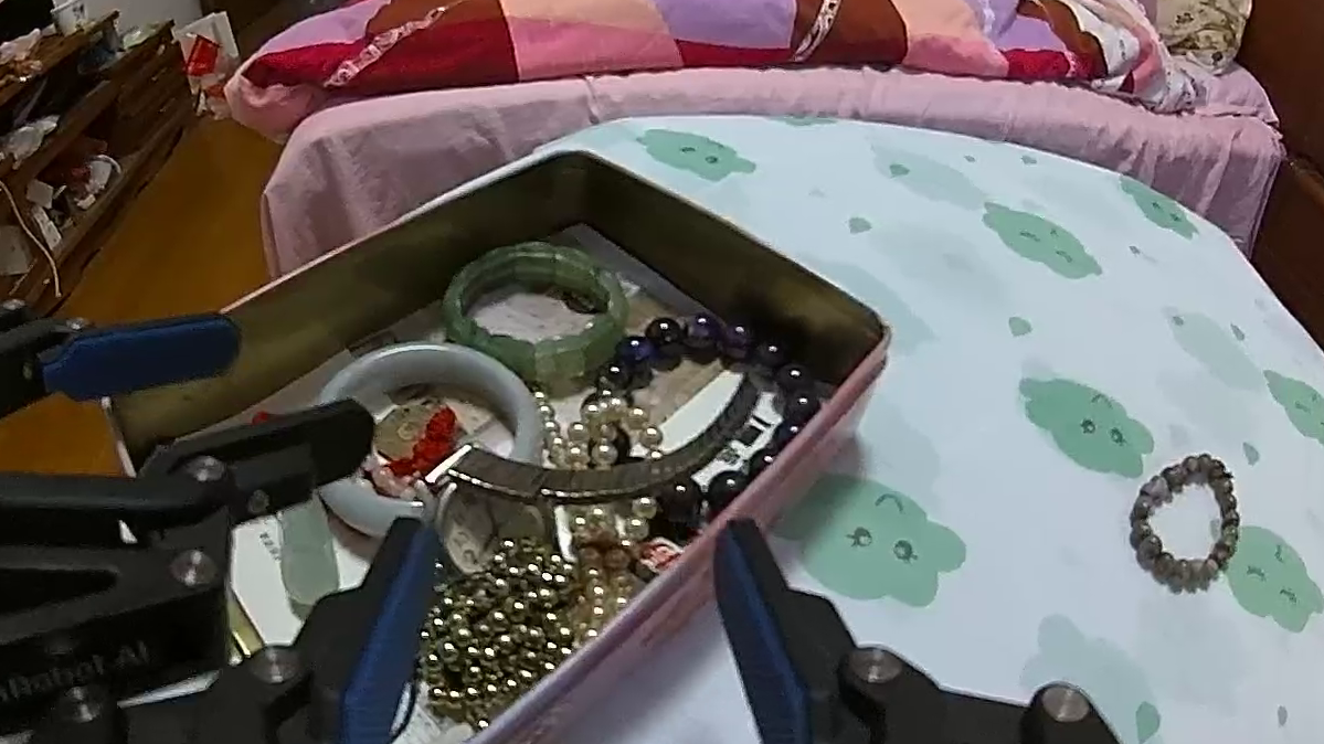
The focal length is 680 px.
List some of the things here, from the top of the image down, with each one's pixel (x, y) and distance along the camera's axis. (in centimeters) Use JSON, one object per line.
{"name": "green jade bangle", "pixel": [542, 266], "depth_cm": 26.1}
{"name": "pearl bracelet", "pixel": [591, 440], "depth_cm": 19.5}
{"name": "black bead bracelet", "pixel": [684, 503], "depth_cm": 18.7}

